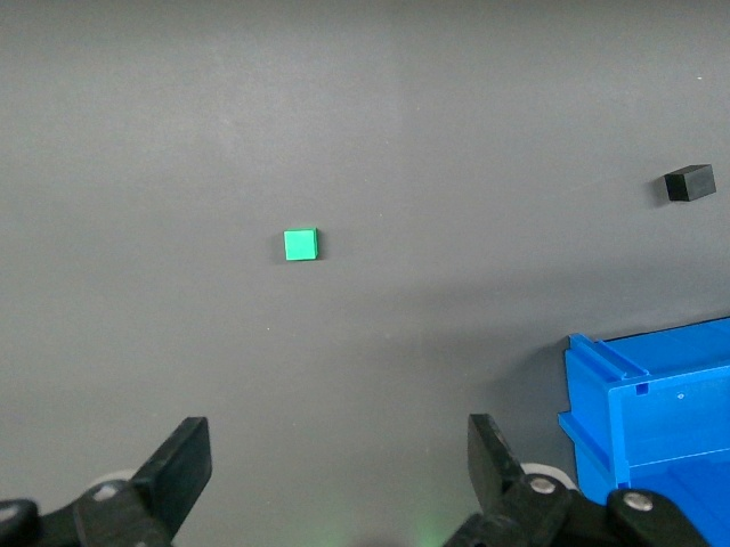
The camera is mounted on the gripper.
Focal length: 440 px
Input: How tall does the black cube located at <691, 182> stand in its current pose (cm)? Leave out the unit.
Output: 2.9
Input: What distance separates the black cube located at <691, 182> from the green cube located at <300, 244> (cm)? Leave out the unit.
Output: 48.7
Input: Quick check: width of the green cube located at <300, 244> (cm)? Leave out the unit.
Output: 3.9
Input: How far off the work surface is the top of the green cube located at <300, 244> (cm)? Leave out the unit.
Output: 2.0
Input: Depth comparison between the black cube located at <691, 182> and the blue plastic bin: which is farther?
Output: blue plastic bin
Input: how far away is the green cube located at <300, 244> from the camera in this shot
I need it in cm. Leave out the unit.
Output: 55.3
